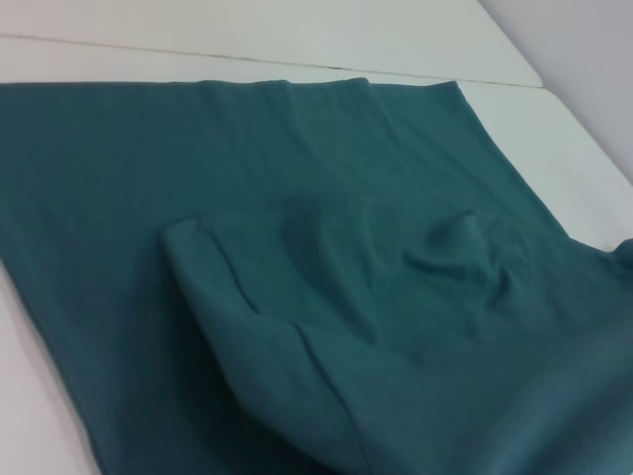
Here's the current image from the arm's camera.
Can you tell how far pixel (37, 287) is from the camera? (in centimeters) 28.5 centimeters
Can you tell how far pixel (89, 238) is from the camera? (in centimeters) 31.3 centimeters
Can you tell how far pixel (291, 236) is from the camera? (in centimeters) 39.4 centimeters
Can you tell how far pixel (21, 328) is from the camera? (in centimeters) 27.3 centimeters
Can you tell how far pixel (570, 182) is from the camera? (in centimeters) 71.4 centimeters
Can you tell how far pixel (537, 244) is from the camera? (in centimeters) 55.5 centimeters
